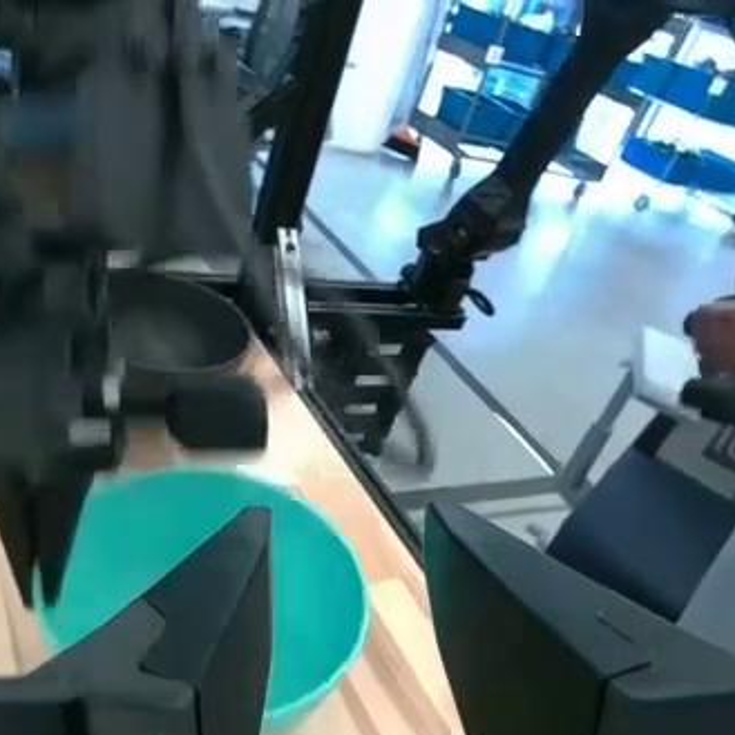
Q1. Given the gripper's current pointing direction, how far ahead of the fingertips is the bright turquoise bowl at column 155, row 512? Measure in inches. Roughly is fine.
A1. Around 10 in.

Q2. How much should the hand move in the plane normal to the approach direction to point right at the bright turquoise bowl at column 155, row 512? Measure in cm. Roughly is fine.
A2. 8 cm left; 13 cm down.

